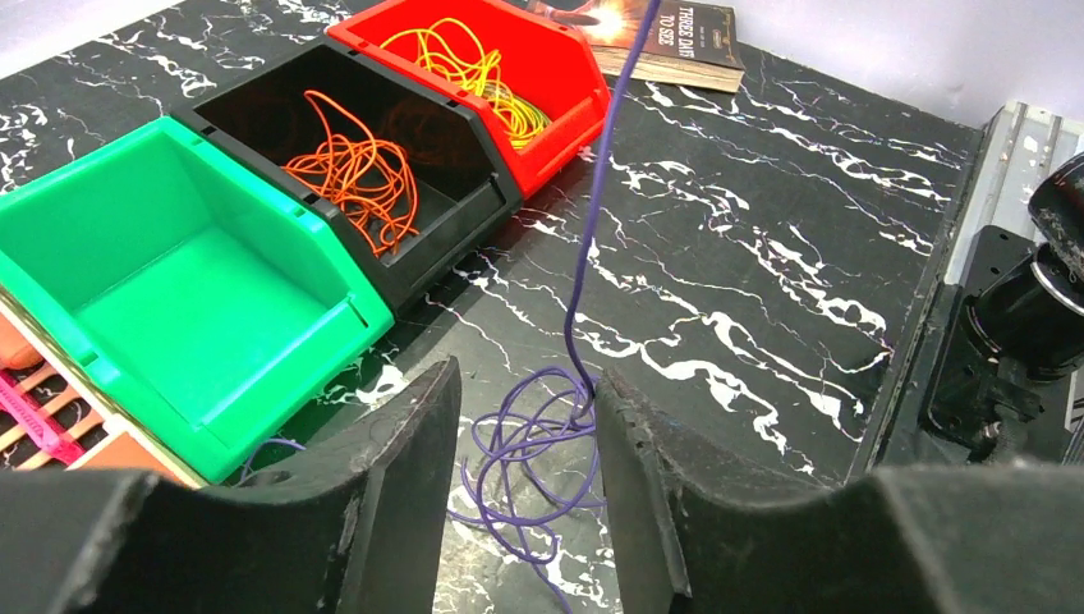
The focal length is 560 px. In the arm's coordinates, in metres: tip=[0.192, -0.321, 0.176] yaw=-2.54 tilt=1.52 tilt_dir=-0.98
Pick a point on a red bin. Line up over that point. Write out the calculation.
Red bin: pixel (551, 76)
Going straight down, the gripper lands at: (507, 538)
Error right in the picture ≈ 0.025 m
Error up in the picture ≈ 0.331 m
Picture right, in the arm's axes = (cos(yaw), sin(yaw)) = (cos(-2.54), sin(-2.54)) = (-0.824, -0.566)
Picture up, in the arm's axes = (-sin(yaw), cos(yaw)) = (0.566, -0.824)
Move = error right × picture right + error up × picture up = 0.025 × (-0.824, -0.566) + 0.331 × (0.566, -0.824) = (0.167, -0.287) m
Goal = tip + move = (0.192, -0.321) + (0.167, -0.287) = (0.359, -0.608) m
Length of the move = √(0.167² + (-0.287)²) = 0.332 m
Lined up before moving (within 0.02 m)? 0.332 ≥ 0.02, so no
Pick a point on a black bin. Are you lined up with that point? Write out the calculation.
Black bin: pixel (253, 115)
Going straight down, the gripper lands at: (507, 538)
Error right in the picture ≈ -0.176 m
Error up in the picture ≈ 0.247 m
Picture right, in the arm's axes = (cos(yaw), sin(yaw)) = (cos(-2.54), sin(-2.54)) = (-0.824, -0.566)
Picture up, in the arm's axes = (-sin(yaw), cos(yaw)) = (0.566, -0.824)
Move = error right × picture right + error up × picture up = -0.176 × (-0.824, -0.566) + 0.247 × (0.566, -0.824) = (0.285, -0.104) m
Goal = tip + move = (0.192, -0.321) + (0.285, -0.104) = (0.477, -0.425) m
Length of the move = √(0.285² + (-0.104)²) = 0.303 m
Lined up (within 0.02 m)? 0.303 ≥ 0.02, so no
